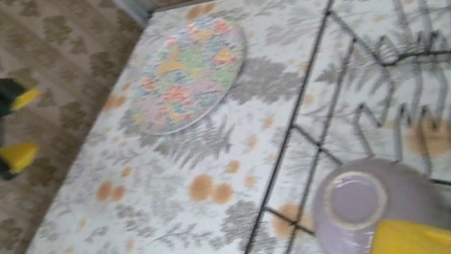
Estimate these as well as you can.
[request] Scanning sideways across the image, starting from which edge, left or right, would the dish rack at <404, 87> turn up sooner?
[reply] Right
[request] After a vertical flip of this frame, where would the dish rack at <404, 87> appear: left or right?
[reply] Right
